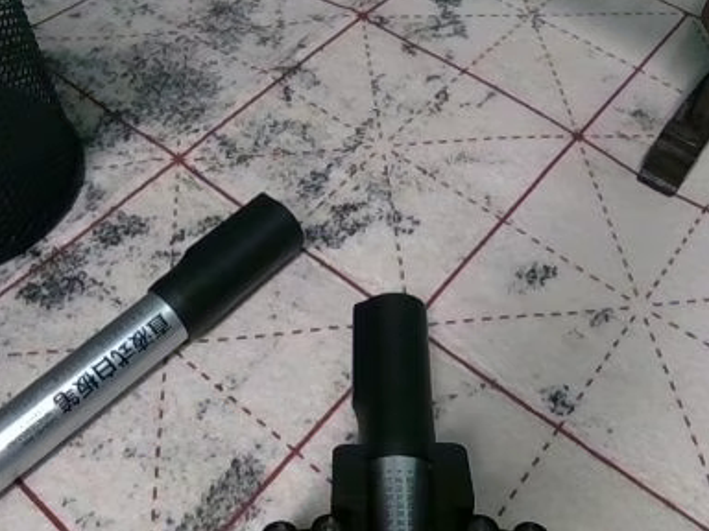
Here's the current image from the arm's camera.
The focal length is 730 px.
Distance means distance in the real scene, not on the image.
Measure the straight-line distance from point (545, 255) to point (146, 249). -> 12 centimetres.
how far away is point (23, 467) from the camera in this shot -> 18 centimetres.
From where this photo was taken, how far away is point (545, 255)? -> 23 centimetres.
